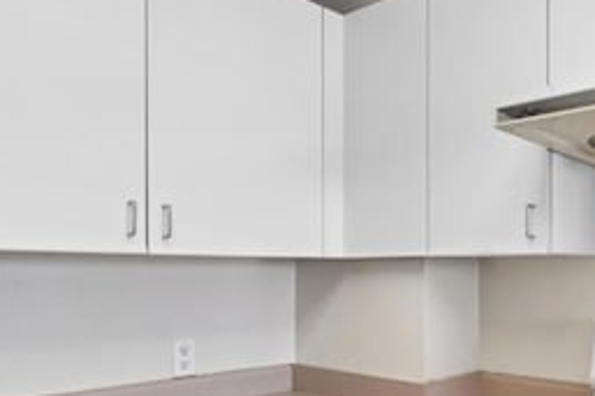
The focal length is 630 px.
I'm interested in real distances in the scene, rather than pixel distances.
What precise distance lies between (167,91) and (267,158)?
0.31 m

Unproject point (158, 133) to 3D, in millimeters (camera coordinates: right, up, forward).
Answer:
(-309, 148, 1717)

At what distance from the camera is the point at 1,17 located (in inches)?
61.1

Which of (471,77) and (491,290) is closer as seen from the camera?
(471,77)

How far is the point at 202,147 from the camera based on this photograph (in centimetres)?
178

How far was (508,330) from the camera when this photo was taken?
74.4 inches

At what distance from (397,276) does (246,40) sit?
2.63 feet

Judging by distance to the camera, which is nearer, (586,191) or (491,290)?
(586,191)

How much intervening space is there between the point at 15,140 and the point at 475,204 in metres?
1.03

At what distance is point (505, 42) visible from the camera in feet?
5.17

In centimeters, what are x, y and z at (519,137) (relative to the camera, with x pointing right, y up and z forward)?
(54, 15, 147)

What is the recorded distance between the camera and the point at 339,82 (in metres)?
2.05

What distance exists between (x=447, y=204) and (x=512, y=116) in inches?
17.9

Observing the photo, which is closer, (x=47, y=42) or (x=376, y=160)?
(x=47, y=42)

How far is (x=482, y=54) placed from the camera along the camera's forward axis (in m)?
1.63

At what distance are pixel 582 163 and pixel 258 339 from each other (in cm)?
127

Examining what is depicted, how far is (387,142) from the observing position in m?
1.88

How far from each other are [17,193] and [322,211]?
0.78m

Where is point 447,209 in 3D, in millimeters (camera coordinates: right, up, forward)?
(413, -29, 1673)

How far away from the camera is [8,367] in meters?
1.86

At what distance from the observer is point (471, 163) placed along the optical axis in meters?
1.63
